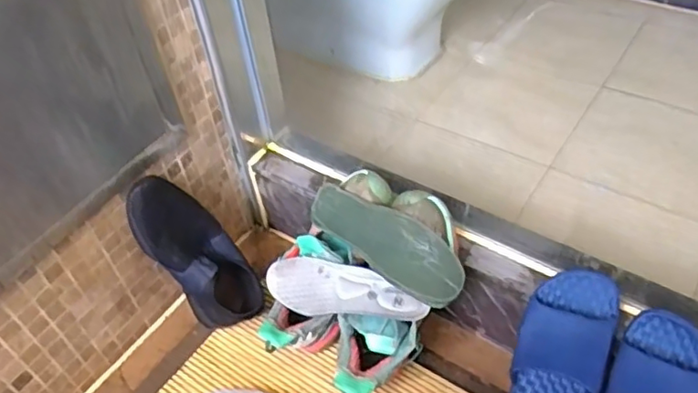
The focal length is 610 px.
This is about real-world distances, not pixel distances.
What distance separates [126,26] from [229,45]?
18.3 cm

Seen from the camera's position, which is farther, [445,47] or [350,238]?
[445,47]

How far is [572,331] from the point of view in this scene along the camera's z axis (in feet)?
2.426

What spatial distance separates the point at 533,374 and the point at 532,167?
0.513 metres

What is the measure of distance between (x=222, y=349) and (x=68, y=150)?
0.383 m

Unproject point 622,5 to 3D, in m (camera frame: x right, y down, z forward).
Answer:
(0.697, -0.485, 1.547)

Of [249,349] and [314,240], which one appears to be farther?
[249,349]

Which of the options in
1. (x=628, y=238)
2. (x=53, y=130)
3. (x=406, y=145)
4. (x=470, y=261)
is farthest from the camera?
(x=406, y=145)

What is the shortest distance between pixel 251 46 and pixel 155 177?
0.814 ft

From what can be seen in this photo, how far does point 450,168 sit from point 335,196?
37.5cm

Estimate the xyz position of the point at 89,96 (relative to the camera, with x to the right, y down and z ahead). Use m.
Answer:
(-0.310, -0.119, 0.725)

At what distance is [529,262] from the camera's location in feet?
2.677

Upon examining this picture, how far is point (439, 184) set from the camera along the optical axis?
44.88 inches

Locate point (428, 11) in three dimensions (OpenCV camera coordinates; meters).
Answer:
(0.172, -0.402, 1.321)

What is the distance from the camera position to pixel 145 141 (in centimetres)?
82.8

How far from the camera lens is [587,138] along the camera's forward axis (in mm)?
1246

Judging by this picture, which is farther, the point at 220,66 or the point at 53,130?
the point at 220,66

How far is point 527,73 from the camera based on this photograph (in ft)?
4.623

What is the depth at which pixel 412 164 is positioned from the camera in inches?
46.23

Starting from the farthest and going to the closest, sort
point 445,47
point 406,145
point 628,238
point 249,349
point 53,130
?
point 445,47 → point 406,145 → point 628,238 → point 249,349 → point 53,130

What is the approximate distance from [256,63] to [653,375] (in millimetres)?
693

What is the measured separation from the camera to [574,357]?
0.733 m

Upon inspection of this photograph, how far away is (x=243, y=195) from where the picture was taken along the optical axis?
106.8 cm
